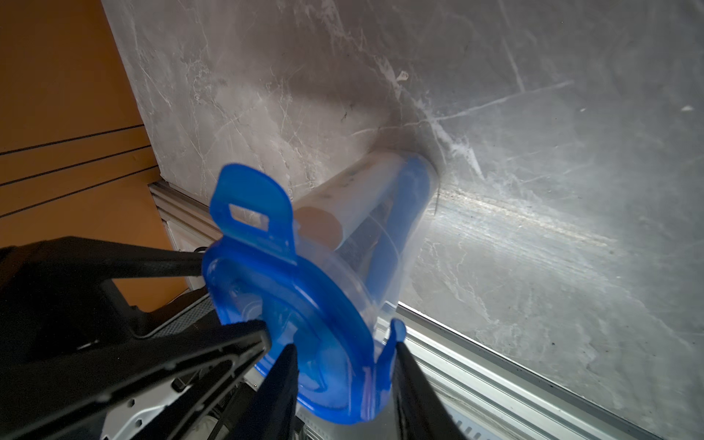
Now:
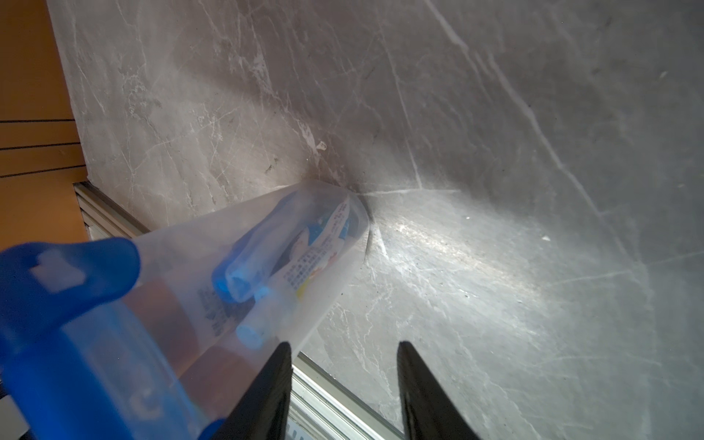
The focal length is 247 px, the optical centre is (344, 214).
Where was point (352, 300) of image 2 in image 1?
[442, 232]
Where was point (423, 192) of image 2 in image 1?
[525, 95]
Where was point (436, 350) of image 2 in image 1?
[541, 263]
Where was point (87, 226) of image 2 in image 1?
[164, 221]
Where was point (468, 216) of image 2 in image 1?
[582, 107]
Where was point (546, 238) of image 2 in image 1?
[687, 107]
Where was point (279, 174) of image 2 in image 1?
[356, 120]
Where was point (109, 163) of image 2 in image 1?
[179, 156]
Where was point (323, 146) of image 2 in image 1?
[405, 76]
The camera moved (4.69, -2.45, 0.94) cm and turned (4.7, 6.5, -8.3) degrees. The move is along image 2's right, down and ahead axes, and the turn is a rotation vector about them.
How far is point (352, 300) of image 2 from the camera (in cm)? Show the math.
Same point in image 1: (442, 232)
Lens distortion: small
Without the rotation = (442, 232) rotated by (-4.7, -6.5, 8.3) degrees = (407, 263)
Parallax in x = 407 − 352 = 55 px
Pixels from centre = 407 − 344 = 63 px
Depth = (focal length × move right − pixels from centre × move ahead) / parallax = (247 × 4.69 − 63 × 0.94) / 55 = (1158.43 − 59.22) / 55 = 1099.21 / 55 = 20.0 cm
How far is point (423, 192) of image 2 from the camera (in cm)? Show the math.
Same point in image 1: (525, 95)
Lens distortion: small, but non-square pixels can throw off triangulation
Depth by eye ≈ 14.6 cm
